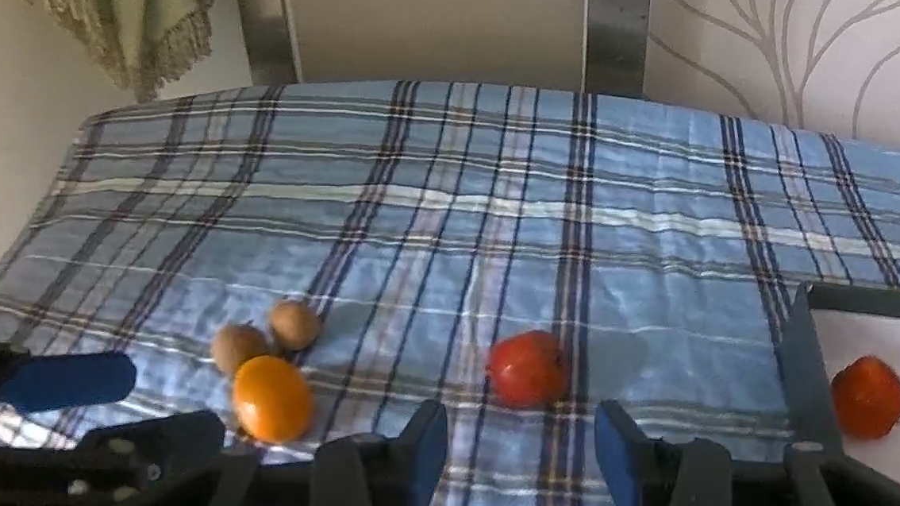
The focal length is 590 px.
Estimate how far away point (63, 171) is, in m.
0.40
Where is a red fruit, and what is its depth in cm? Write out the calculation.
Location: (528, 368)
Opposite edges: (489, 382), (565, 362)
Size in the image = sqrt((565 - 489)^2 + (382 - 362)^2) = 79 px
Physical size: about 3.1 cm
Depth = focal length * physical size / size in the image = 590 * 3.1 / 79 = 23.2 cm
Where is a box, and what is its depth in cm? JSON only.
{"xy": [801, 370], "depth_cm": 21.7}
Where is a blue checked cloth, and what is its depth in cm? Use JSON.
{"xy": [511, 195], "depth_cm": 35.8}
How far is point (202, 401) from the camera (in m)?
0.23
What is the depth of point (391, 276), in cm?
30.1
